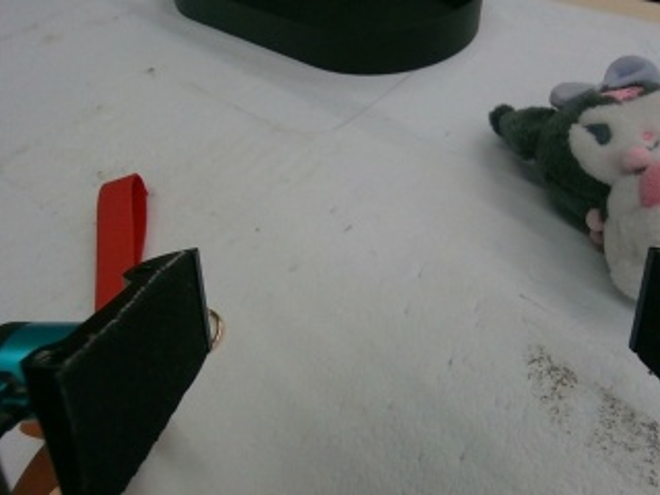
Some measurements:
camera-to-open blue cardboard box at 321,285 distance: Open blue cardboard box not visible
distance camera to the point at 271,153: 26 centimeters
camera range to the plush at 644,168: 15 centimeters
